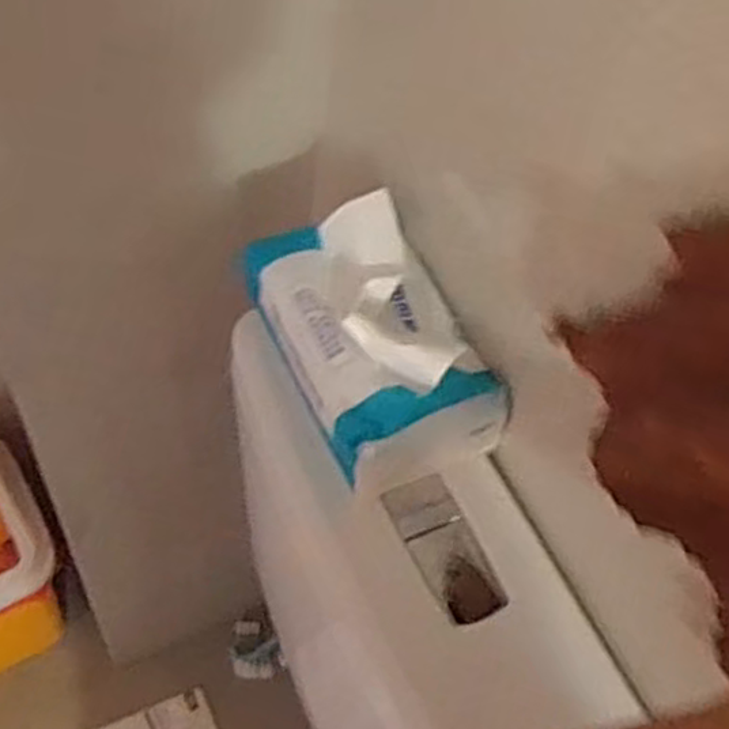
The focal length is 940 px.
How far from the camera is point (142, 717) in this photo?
1.261 meters

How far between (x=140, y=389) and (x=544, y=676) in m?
0.903

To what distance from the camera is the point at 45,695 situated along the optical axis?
1281 mm

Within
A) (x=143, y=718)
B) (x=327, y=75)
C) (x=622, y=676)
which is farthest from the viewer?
(x=143, y=718)

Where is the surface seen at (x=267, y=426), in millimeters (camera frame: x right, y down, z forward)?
(-59, 38, 570)

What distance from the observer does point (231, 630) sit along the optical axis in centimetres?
129.2

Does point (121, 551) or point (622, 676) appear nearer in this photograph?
point (622, 676)

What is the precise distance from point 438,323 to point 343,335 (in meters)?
0.059

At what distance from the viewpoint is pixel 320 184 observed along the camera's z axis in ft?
2.186

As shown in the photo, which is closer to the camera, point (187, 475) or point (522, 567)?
point (522, 567)

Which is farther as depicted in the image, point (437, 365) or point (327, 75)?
point (327, 75)

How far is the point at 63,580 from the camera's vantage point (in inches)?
50.15

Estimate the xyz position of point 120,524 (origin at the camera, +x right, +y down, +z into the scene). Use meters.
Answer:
(-0.340, 0.223, 1.291)

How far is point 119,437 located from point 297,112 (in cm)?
77.3

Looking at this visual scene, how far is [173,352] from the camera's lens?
1.306m

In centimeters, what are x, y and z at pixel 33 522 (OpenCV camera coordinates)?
(-38.5, 18.4, 107.3)

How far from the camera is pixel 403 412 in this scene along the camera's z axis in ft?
1.573

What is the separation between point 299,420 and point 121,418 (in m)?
0.822

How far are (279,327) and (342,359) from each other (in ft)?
0.190

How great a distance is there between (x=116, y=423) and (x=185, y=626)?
0.976 ft

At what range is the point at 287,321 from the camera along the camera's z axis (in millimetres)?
529

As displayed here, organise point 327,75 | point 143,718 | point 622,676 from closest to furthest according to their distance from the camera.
1. point 622,676
2. point 327,75
3. point 143,718

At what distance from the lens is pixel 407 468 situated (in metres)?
0.509
